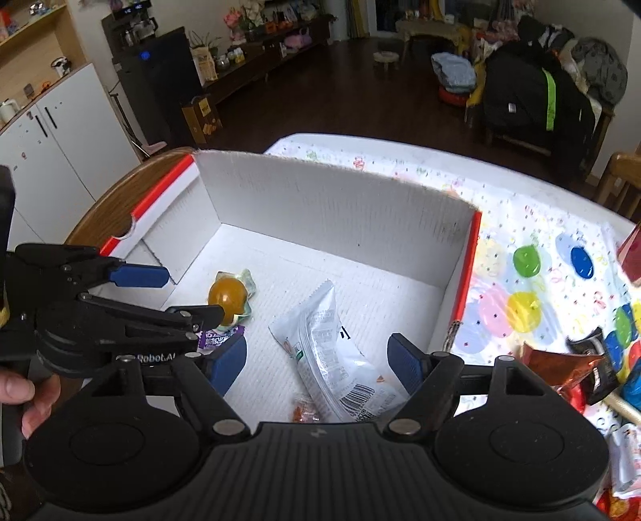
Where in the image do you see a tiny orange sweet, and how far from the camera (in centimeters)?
(304,412), 21.1 centimeters

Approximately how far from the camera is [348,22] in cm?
330.6

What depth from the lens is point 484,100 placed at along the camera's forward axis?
1.27 meters

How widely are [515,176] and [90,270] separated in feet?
1.68

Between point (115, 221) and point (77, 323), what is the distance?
424mm

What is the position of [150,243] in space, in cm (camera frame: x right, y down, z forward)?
(-16.4, -2.4, 26.5)

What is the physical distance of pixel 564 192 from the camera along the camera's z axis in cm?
33.6

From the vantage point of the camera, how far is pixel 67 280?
131 mm

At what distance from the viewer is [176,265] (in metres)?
0.31

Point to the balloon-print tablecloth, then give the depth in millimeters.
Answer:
[521, 280], 267 millimeters

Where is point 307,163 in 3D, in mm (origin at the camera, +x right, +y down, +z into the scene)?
(-7, -87, 240)

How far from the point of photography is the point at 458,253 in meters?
0.23

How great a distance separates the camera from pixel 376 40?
11.000ft

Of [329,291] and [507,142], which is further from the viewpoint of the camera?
[507,142]

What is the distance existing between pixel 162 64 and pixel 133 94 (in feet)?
1.05

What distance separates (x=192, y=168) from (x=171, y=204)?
44 millimetres

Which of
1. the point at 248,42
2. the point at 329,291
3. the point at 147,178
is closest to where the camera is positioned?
the point at 329,291

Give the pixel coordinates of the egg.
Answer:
(226, 299)

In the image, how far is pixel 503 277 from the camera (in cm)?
27.3

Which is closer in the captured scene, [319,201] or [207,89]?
[319,201]
